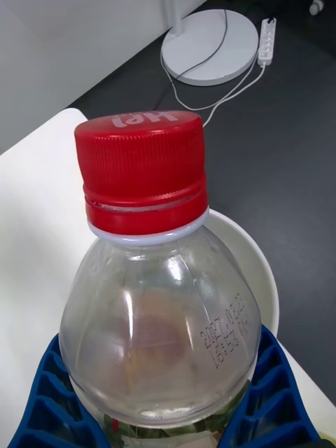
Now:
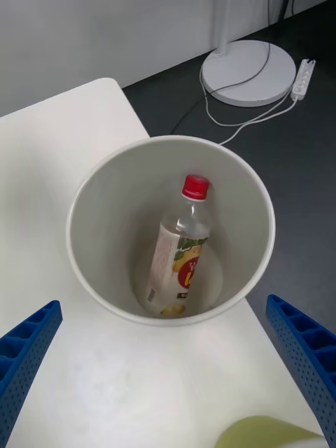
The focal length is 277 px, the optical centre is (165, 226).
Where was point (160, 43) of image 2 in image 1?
[113, 36]
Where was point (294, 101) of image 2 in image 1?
[262, 68]
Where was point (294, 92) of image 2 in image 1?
[260, 58]
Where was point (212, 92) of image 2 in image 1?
[178, 77]
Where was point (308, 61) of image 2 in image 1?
[268, 20]
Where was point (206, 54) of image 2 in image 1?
[162, 36]
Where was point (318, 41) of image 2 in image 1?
out of view
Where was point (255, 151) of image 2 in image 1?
[234, 130]
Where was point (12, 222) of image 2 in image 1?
[14, 286]
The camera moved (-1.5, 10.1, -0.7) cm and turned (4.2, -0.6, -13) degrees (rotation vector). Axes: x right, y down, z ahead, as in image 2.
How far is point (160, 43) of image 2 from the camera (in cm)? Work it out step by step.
In image 1: (113, 36)
Lens distortion: too large to triangulate
Depth by eye ≈ 170.1 cm
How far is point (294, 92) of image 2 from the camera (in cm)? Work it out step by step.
In image 1: (260, 58)
Lens distortion: small
Without the rotation = (260, 58) rotated by (-4.2, 0.6, 13) degrees = (292, 109)
Disparity in y = 109 - 92 = 17 px
Pixels from centre = 109 - 226 = -117 px
Depth = (focal length * move down - pixels from centre * move ahead) / disparity = (277 * 10.1 - (-117) * (-0.7)) / 17 = (2797.7 - 81.9) / 17 = 2715.8 / 17 = 159.8 cm
